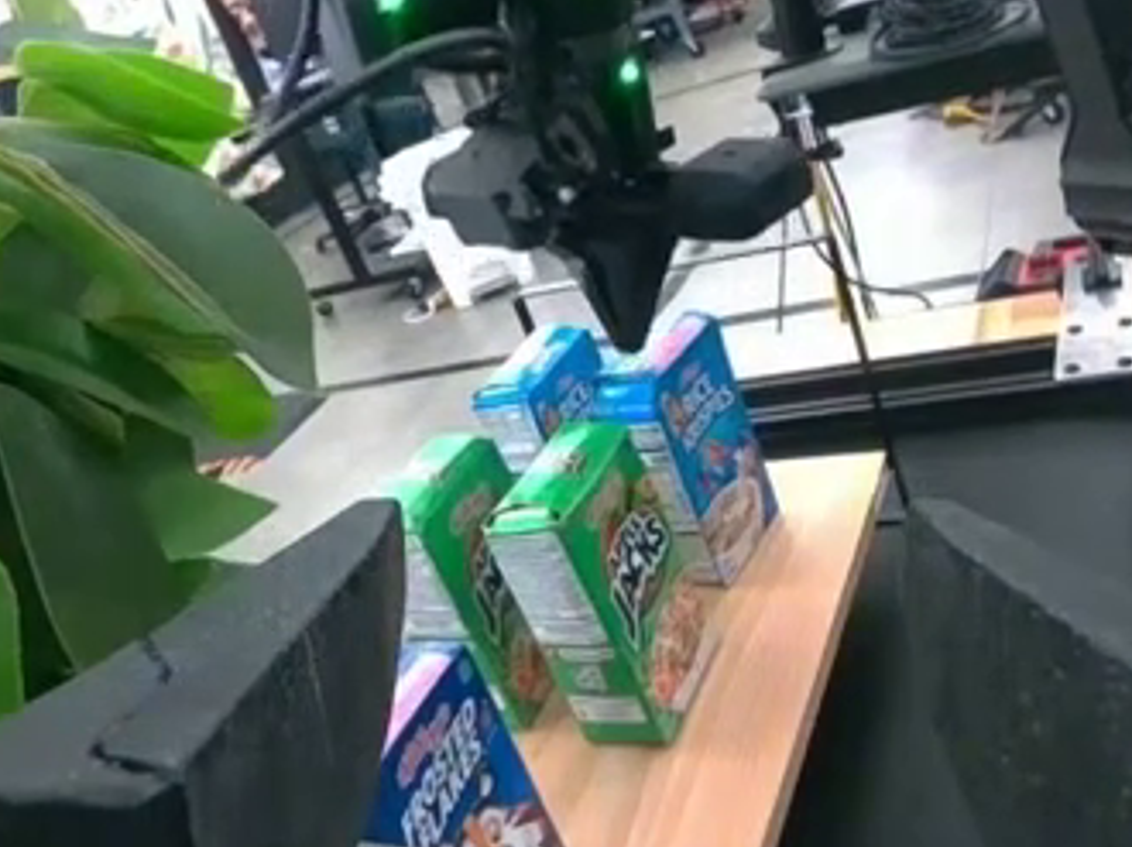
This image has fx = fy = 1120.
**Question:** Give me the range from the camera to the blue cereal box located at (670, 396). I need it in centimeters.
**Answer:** 53.5 cm.

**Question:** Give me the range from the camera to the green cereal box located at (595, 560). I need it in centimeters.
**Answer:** 45.2 cm.

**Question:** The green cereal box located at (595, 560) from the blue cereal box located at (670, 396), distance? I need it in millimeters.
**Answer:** 111 mm.

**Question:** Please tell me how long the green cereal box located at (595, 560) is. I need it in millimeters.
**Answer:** 131 mm.

